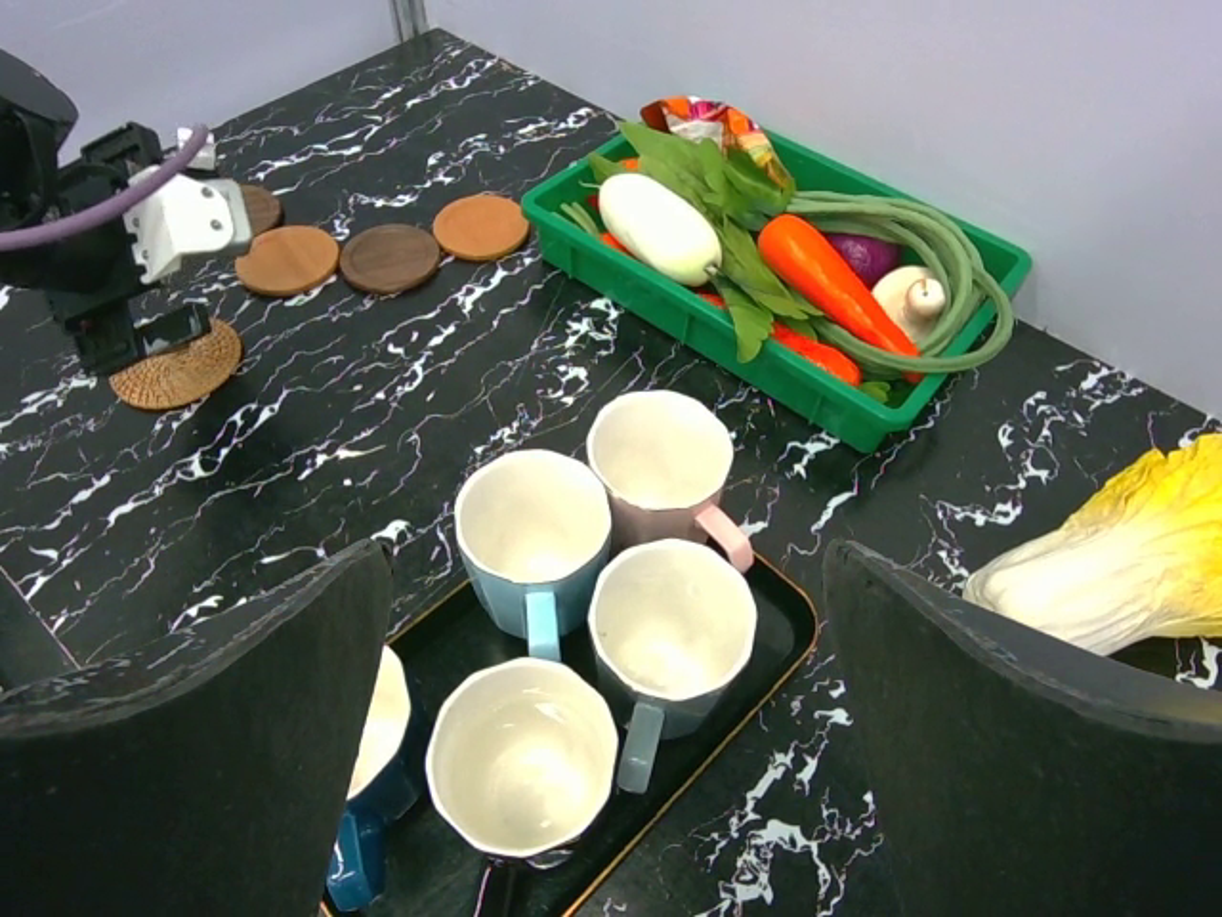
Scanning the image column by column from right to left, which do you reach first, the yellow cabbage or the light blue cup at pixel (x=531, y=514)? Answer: the yellow cabbage
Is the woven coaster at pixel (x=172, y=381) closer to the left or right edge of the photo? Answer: left
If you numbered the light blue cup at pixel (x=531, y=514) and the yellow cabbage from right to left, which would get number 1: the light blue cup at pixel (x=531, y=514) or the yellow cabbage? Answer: the yellow cabbage
